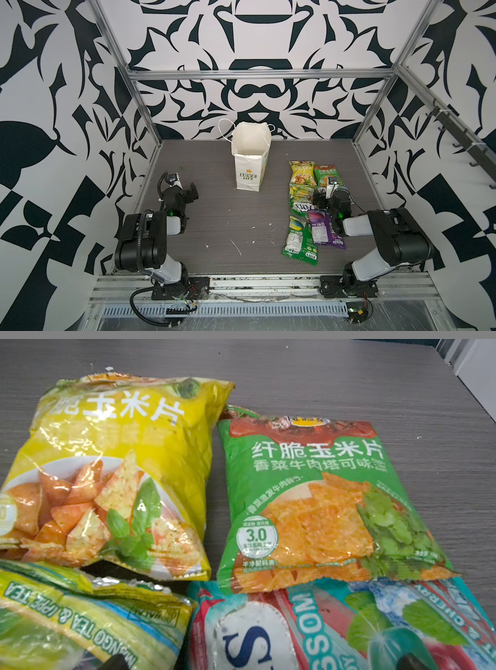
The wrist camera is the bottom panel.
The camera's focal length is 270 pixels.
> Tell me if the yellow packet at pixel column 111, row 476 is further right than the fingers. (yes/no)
no
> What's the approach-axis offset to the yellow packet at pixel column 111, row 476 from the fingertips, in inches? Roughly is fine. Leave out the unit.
3
